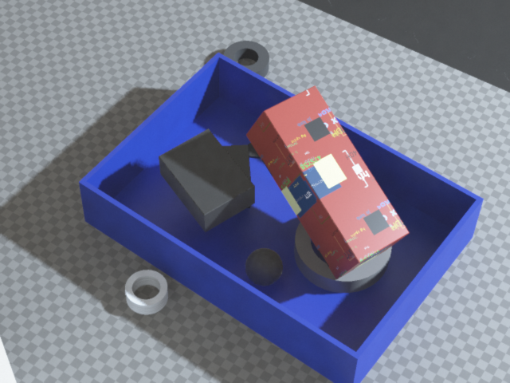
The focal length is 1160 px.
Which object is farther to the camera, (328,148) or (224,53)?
(224,53)

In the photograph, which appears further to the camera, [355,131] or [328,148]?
[355,131]

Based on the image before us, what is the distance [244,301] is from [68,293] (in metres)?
0.209

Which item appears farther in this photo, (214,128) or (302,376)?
(214,128)

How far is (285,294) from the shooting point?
1.319m

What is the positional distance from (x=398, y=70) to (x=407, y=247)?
0.290m

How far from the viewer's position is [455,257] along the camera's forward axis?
53.15 inches

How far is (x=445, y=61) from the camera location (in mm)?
2796

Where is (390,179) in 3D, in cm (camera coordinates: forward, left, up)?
(139.3, -16.3, 1.4)

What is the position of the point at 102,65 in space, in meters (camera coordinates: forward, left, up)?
(1.539, 0.202, 0.167)

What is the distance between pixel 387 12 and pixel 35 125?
1.591 metres

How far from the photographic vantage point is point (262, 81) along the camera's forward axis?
56.08 inches

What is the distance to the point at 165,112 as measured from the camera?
1.400 metres

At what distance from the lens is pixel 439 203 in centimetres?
136.4

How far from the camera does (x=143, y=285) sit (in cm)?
132.6

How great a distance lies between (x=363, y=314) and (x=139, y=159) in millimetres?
332

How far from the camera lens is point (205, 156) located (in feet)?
4.329

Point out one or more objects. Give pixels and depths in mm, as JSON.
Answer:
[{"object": "box", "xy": [206, 179], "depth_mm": 1303}]
